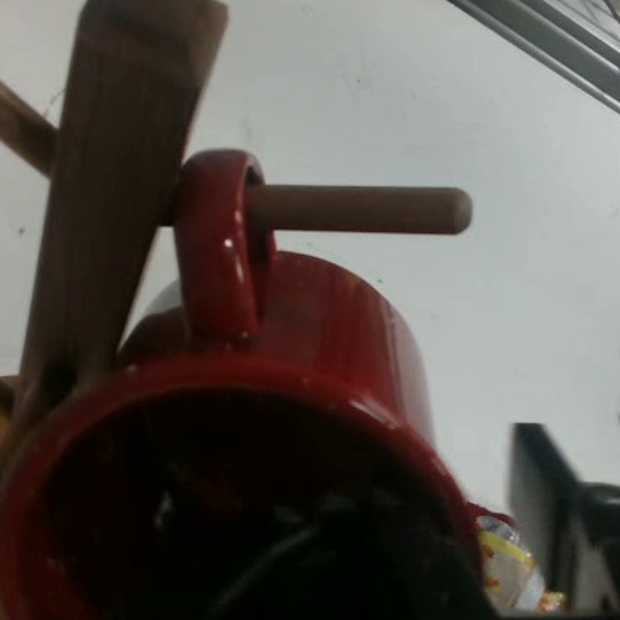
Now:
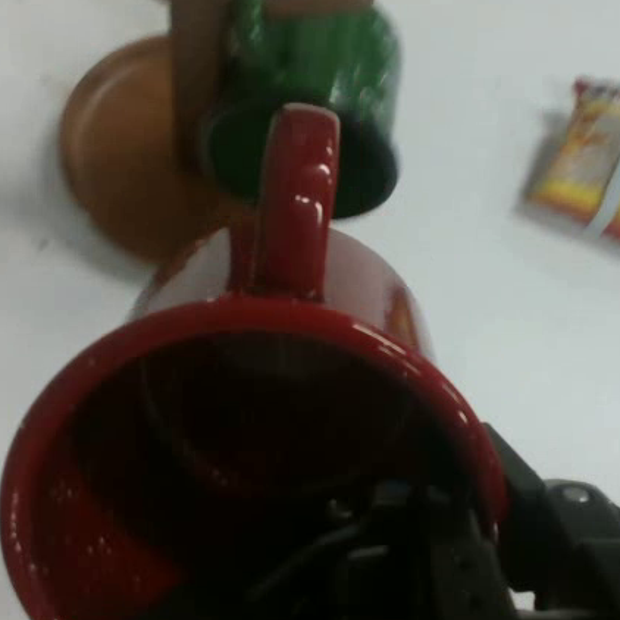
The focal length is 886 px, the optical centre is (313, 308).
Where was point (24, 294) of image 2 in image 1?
out of view
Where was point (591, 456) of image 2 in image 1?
out of view
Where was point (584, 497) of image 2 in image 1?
on the gripper
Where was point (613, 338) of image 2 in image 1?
out of view
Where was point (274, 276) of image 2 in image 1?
moved
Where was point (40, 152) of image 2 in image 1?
out of view
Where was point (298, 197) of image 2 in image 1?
moved
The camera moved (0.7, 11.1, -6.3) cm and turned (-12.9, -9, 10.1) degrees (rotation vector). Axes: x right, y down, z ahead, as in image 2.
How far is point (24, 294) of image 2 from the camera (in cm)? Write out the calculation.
Match in image 1: out of view, so can't triangulate
Depth ≈ 46.0 cm
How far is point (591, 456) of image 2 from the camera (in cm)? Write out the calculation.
Match in image 1: out of view, so can't triangulate
Depth ≈ 46.8 cm
